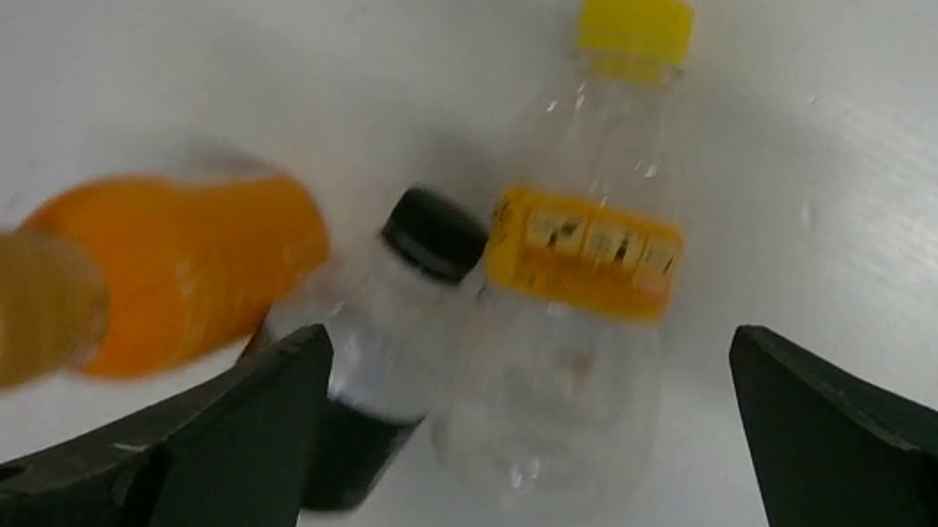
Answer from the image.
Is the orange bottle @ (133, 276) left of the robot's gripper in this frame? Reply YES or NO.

YES

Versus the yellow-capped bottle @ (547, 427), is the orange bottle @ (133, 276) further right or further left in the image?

left

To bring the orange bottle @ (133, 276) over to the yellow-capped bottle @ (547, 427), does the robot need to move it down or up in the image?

down

